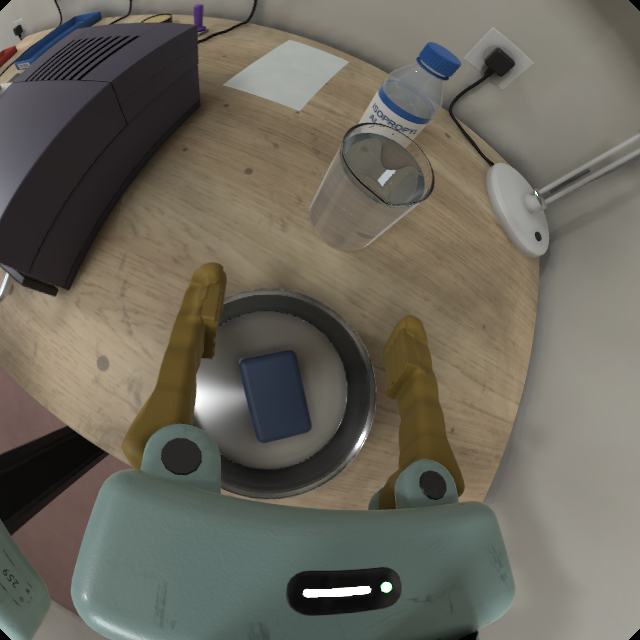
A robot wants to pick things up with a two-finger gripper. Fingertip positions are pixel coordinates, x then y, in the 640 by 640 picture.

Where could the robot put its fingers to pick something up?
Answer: [[320, 155], [410, 225]]

